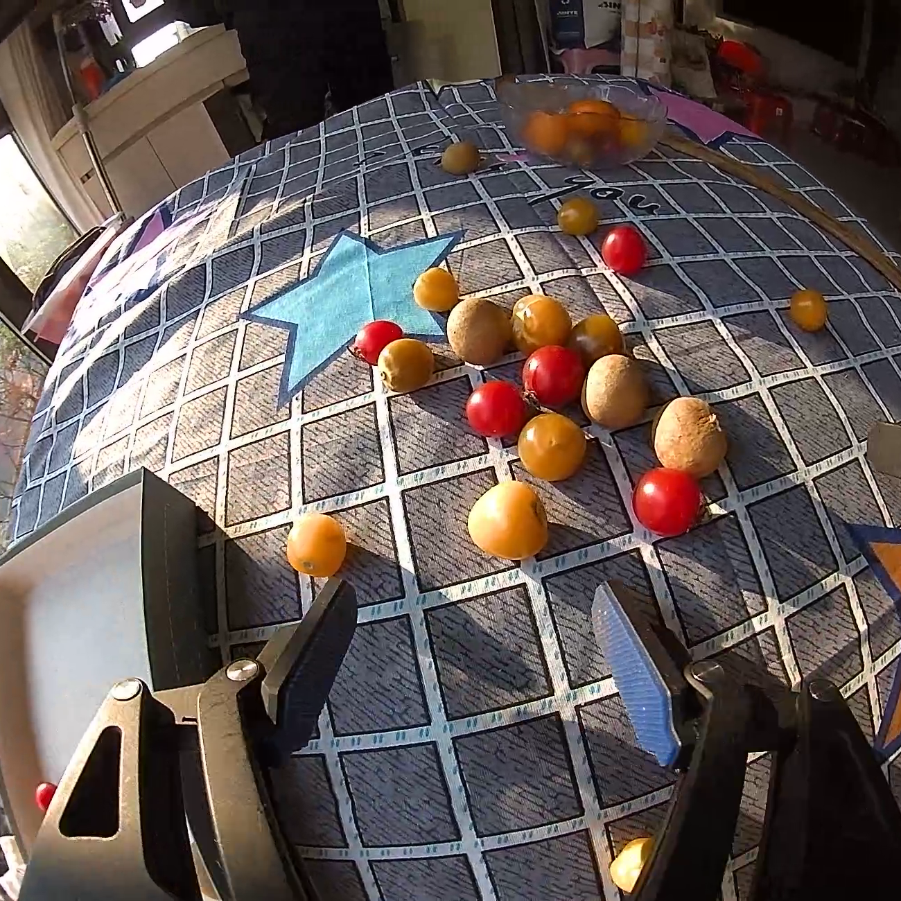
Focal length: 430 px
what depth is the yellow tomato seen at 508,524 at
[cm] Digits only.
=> 12
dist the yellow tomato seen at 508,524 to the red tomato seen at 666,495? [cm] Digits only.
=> 5
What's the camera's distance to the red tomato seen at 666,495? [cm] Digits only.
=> 12
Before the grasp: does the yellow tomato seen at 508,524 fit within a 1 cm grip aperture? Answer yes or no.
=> No
